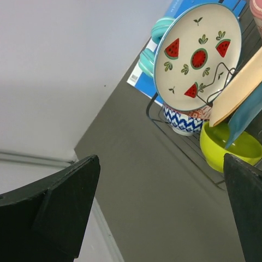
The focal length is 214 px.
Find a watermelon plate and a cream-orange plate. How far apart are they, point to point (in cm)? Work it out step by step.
Watermelon plate: at (197, 54), depth ≈ 40.3 cm
Cream-orange plate: at (260, 71), depth ≈ 25.7 cm
Offset across the image ≈ 8.8 cm
Depth offset = 40.3 − 25.7 = 14.6 cm
Distance = √(offset across the image² + depth offset²) = √(8.8² + 14.6²) = 17.0 cm
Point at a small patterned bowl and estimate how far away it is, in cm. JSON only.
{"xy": [183, 121], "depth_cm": 39.2}
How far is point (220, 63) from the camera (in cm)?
41.0
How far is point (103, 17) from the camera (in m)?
0.586
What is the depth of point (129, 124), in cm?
65.5
